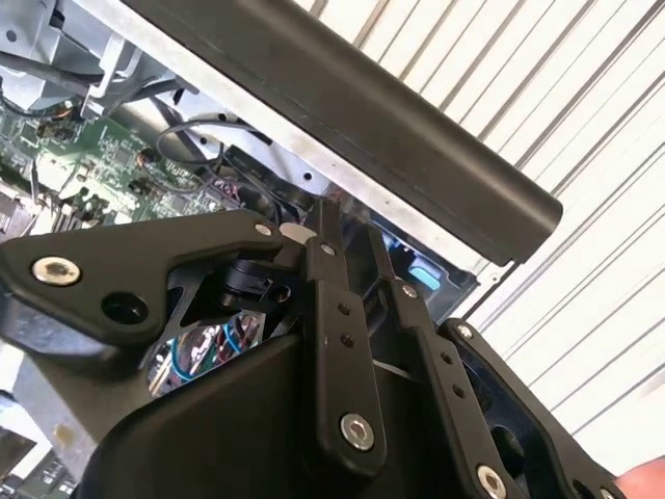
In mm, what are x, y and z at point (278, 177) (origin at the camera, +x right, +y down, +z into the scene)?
(-34, -46, 271)

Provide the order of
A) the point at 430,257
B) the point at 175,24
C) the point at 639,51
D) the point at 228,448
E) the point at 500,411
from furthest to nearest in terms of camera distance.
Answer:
the point at 639,51
the point at 430,257
the point at 175,24
the point at 500,411
the point at 228,448

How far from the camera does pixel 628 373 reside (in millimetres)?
387

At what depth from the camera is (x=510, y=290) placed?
0.368 m

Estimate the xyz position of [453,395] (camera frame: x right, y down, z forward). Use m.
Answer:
(0.025, 0.030, 0.083)

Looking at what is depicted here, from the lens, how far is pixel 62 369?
2.57 inches

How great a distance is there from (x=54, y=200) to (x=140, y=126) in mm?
106

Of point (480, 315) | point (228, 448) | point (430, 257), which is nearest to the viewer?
point (228, 448)

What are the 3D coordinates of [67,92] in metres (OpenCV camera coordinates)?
(-0.173, -0.102, 0.267)

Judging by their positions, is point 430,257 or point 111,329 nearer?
point 111,329

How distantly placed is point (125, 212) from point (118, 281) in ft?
1.065

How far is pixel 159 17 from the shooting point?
0.530 feet

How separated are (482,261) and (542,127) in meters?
0.186

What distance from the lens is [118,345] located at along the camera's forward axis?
64mm

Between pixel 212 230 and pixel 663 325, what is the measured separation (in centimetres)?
42.5

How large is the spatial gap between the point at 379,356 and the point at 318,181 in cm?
15.8

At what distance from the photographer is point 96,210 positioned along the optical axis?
1.187 ft

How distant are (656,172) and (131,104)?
42.1cm

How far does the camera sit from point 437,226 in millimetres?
182

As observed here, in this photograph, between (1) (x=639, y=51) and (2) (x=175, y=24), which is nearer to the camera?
(2) (x=175, y=24)

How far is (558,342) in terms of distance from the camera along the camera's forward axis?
1.247 feet

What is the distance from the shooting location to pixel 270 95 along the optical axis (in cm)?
16.9
